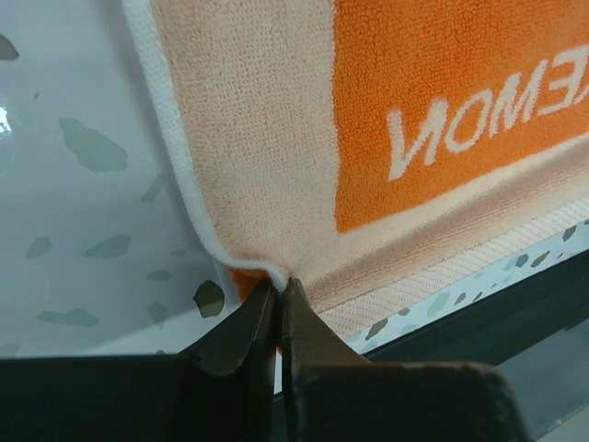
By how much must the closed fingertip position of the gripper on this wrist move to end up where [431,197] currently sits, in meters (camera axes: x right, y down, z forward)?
(0.071, -0.037, 0.025)

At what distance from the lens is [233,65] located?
0.346ft

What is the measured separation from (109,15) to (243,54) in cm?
3.5

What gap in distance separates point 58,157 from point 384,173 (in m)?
0.114

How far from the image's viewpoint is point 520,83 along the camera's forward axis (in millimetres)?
158

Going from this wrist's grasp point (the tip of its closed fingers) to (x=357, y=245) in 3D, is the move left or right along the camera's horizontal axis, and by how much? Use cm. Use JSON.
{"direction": "right", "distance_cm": 3.5}

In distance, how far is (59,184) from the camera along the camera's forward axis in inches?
3.94

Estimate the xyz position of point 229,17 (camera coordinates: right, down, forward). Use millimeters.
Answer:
(-19, -57, 98)

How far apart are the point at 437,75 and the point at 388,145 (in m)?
0.032

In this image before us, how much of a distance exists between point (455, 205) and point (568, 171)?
0.084 meters

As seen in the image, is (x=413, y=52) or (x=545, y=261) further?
(x=545, y=261)

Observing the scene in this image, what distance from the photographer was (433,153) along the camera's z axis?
157 millimetres

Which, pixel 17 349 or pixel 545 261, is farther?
pixel 545 261

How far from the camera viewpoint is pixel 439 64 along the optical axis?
0.441 feet

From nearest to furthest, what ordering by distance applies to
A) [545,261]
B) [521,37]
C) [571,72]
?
[521,37]
[571,72]
[545,261]

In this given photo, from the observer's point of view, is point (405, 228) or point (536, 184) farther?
point (536, 184)

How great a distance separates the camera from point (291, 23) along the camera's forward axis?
0.105m

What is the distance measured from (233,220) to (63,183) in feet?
0.173

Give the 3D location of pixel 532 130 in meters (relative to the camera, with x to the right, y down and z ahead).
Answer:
(0.117, -0.047, 0.179)

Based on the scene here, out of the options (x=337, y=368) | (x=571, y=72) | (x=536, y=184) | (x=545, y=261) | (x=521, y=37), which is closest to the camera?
(x=337, y=368)

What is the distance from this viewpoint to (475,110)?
15.4cm

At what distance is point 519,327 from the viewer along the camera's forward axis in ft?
1.059

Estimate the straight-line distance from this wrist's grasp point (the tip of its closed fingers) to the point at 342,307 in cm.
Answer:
4.7

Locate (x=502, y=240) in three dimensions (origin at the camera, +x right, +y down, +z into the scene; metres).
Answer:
(0.120, 0.010, 0.210)

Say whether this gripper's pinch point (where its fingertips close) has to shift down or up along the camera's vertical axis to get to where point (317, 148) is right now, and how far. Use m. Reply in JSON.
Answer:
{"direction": "up", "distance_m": 0.052}

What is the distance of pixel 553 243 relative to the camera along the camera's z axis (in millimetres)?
271

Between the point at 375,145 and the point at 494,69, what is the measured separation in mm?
61
